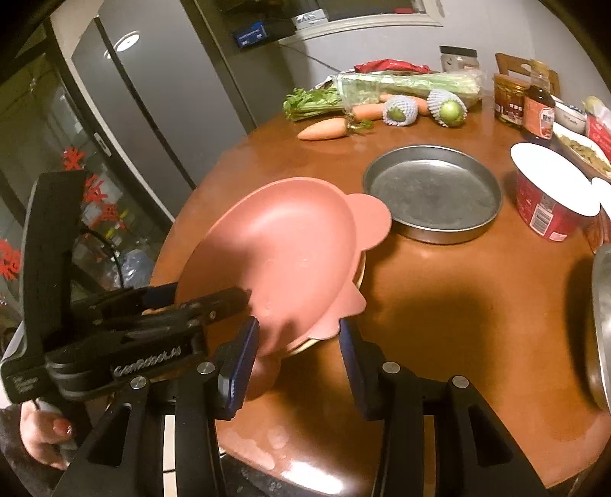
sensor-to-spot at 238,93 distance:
72.6 cm
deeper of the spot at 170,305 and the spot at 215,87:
The spot at 215,87
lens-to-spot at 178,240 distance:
29.6 cm
